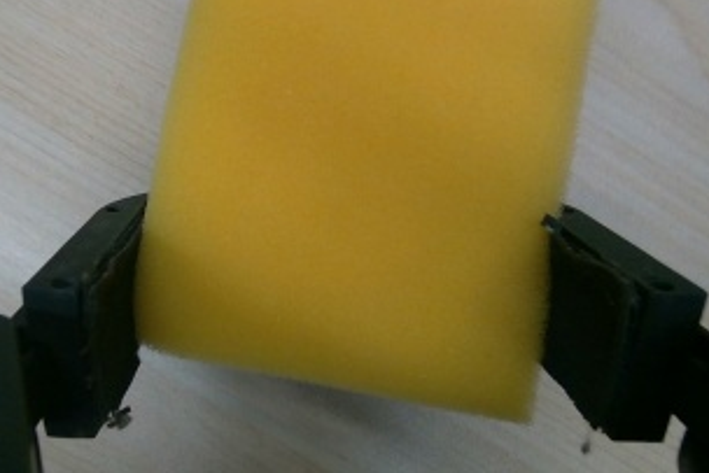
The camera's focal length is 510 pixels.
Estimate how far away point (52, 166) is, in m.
0.125
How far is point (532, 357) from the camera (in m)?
0.085
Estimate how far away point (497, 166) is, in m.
0.086
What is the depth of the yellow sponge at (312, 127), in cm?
8.9
